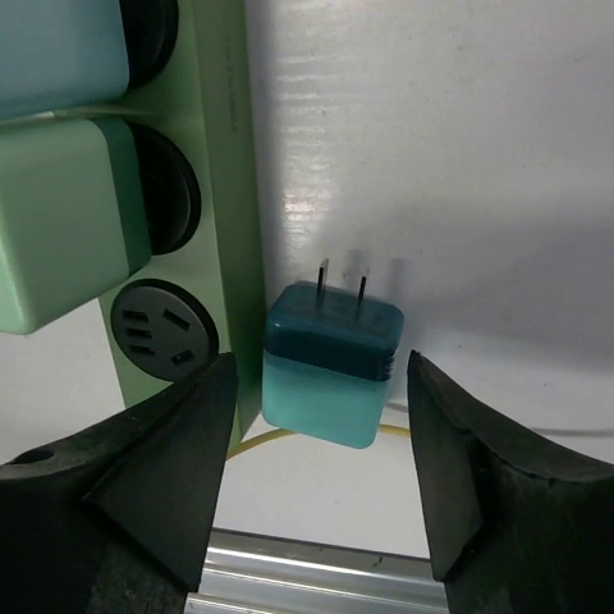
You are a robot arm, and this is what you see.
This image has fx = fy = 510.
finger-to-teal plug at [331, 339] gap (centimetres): 0.9
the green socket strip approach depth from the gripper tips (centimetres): 3.6
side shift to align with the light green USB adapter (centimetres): left 5.5
